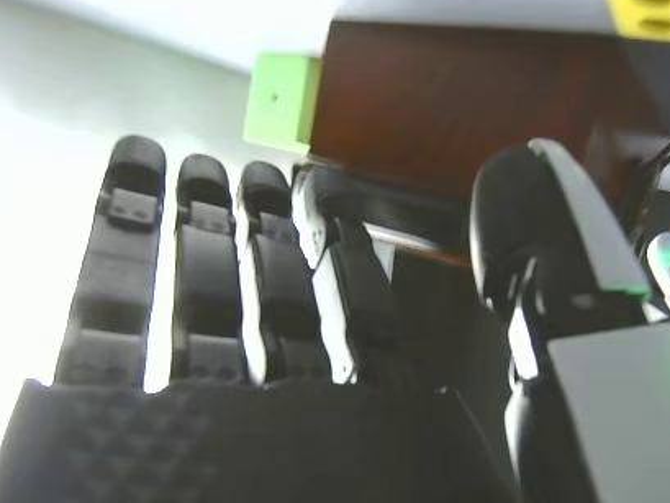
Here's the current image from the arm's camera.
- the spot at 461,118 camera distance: 209 millimetres
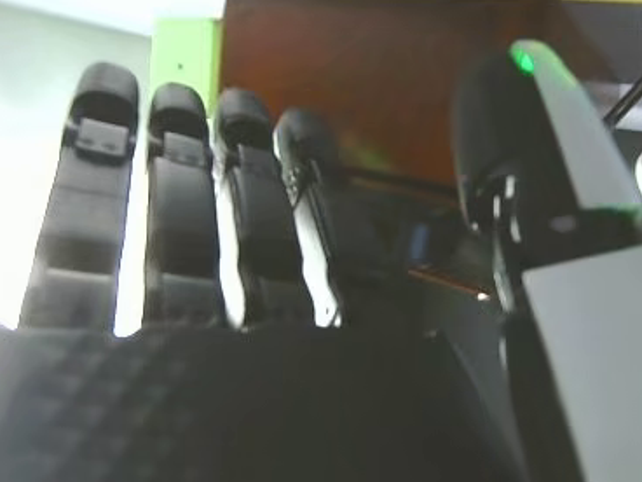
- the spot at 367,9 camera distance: 192 millimetres
